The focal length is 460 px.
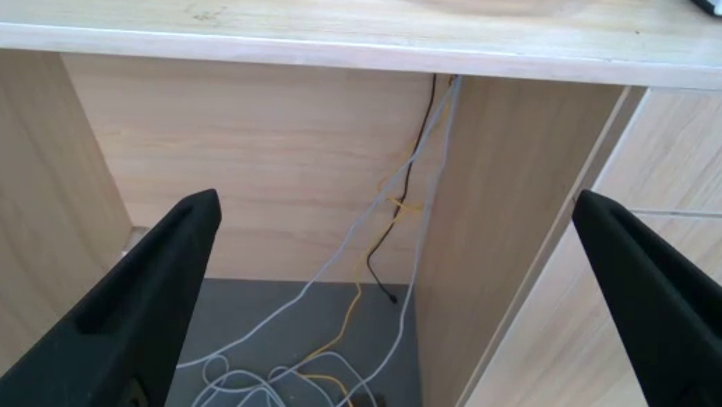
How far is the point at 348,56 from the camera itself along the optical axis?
1.024 feet

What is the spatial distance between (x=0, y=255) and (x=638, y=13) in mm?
921

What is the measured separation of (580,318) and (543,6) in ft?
1.245

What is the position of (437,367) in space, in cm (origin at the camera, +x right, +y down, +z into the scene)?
(16.8, 35.3, 99.5)

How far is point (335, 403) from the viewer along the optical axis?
1145 mm

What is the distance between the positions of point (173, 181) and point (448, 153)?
64.0 centimetres

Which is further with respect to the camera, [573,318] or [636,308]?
[573,318]

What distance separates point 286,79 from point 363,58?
64.3 cm

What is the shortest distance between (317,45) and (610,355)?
60.1cm

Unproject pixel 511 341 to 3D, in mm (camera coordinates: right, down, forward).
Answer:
(205, 187, 624)

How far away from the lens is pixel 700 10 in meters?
0.411

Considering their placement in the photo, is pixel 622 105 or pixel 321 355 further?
pixel 321 355

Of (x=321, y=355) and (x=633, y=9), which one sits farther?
(x=321, y=355)

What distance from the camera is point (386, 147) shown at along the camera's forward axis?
1.029m

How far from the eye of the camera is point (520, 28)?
350 mm

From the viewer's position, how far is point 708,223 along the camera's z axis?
1.481 feet

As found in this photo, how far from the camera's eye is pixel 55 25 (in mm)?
301

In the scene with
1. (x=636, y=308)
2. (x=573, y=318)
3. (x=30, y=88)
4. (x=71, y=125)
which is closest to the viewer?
(x=636, y=308)

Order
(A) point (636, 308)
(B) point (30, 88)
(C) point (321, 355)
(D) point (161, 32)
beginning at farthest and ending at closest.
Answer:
1. (C) point (321, 355)
2. (B) point (30, 88)
3. (D) point (161, 32)
4. (A) point (636, 308)

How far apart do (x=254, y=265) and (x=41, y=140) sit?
0.620 metres

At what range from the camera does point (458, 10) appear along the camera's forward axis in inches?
14.34

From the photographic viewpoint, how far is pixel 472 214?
0.774 m

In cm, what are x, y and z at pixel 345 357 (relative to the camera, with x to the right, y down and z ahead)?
(-3.7, 40.6, 122.3)
